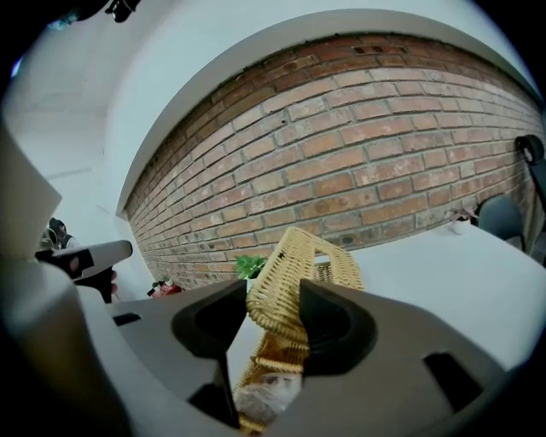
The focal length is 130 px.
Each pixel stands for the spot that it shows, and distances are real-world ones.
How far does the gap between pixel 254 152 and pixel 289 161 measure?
0.118 m

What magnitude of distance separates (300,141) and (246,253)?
438 millimetres

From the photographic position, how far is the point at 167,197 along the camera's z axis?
59.6 cm

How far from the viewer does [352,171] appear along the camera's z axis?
0.306 m

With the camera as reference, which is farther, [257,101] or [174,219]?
[174,219]

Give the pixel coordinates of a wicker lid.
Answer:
(304, 256)

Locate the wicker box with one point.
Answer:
[270, 362]

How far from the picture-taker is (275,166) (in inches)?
14.63

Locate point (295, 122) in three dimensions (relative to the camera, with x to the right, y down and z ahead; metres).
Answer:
(0.065, -0.269, 0.318)

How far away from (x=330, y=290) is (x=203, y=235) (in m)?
0.606

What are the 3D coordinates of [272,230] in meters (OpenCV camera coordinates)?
(-0.001, 0.045, 0.430)

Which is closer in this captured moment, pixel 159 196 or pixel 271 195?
pixel 271 195

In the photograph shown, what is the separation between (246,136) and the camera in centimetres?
37.4

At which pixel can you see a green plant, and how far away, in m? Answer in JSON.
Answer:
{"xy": [250, 266], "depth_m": 0.323}

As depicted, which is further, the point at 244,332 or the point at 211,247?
the point at 211,247

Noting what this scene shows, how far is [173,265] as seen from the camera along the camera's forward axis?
78.0 centimetres

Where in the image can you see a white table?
[444,282]

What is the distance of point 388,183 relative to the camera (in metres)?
0.278

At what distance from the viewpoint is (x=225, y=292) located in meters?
0.069

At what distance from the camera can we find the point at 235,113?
36.3 cm

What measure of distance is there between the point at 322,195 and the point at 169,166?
72.8 cm

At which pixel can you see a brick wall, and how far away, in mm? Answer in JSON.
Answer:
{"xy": [358, 161], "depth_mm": 293}
